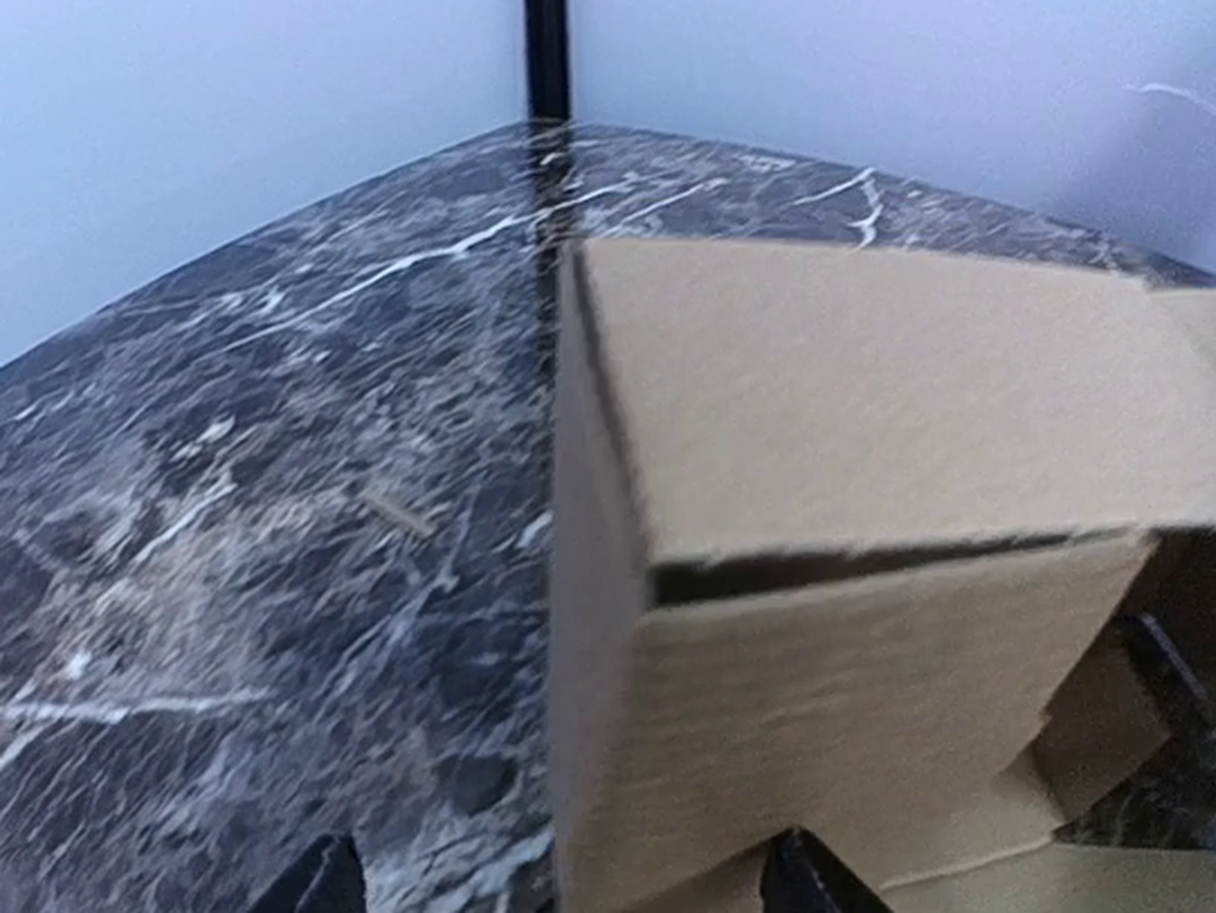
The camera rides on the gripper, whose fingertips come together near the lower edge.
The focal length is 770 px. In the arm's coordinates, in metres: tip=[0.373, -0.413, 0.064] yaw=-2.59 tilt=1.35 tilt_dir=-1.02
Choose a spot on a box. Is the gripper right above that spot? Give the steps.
Box: pixel (870, 486)
Where the gripper would land: (572, 875)
Error right in the picture: about 0.030 m
Error up in the picture: about 0.013 m
Picture right, in the arm's axes = (cos(yaw), sin(yaw)) = (cos(-2.59), sin(-2.59)) = (-0.852, -0.524)
Picture up, in the arm's axes = (-sin(yaw), cos(yaw)) = (0.524, -0.852)
Move = error right * picture right + error up * picture up = 0.030 * (-0.852, -0.524) + 0.013 * (0.524, -0.852) = (-0.019, -0.027) m
New position = tip + move = (0.373, -0.413) + (-0.019, -0.027) = (0.354, -0.440) m
Distance to move = sqrt((-0.019)^2 + (-0.027)^2) = 0.033 m
Lined up (within 0.02 m)? 0.033 >= 0.02, so no
